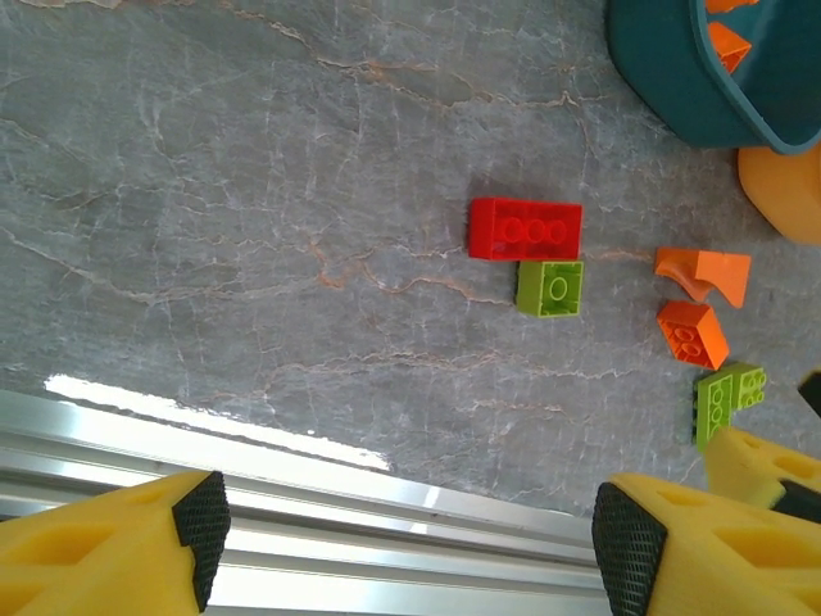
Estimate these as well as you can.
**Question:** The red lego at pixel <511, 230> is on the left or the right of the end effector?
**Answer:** That's right.

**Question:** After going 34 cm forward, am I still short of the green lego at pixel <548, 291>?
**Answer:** Nope.

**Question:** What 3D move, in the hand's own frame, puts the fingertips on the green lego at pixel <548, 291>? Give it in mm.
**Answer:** Shift 77 mm right, 43 mm down and 192 mm forward.

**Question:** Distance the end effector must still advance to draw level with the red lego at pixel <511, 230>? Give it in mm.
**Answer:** Looks like 189 mm.

